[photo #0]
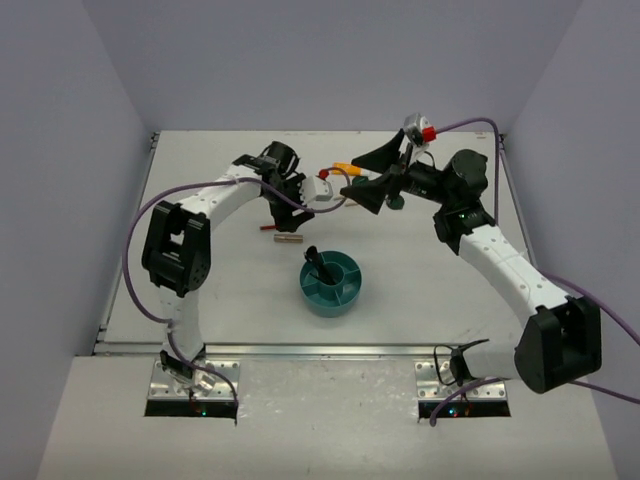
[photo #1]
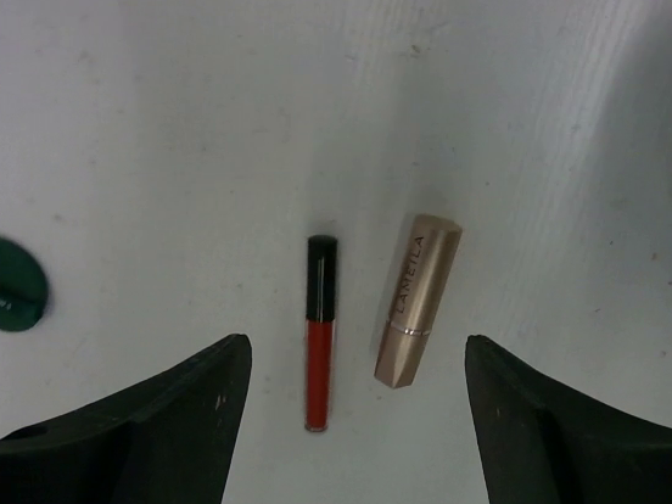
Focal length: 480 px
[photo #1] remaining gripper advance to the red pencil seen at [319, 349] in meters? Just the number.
0.042
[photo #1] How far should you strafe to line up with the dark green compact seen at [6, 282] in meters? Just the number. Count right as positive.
-0.175
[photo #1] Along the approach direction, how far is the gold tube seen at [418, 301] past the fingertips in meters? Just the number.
0.046
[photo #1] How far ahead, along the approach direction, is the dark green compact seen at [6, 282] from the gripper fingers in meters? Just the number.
0.069
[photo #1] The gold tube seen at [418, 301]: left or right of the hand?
right
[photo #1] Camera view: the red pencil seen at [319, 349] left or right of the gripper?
left
